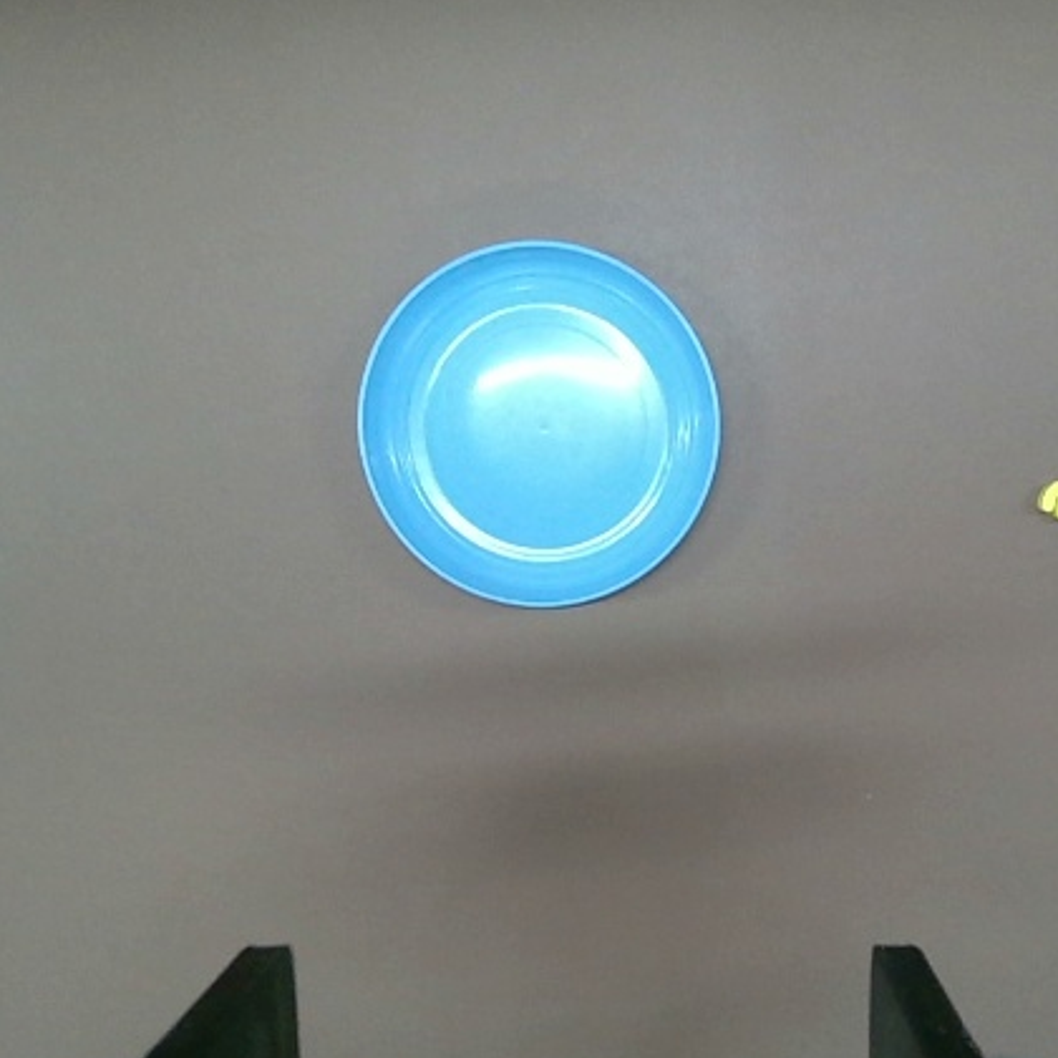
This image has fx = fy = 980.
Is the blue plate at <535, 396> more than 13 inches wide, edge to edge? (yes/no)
No.
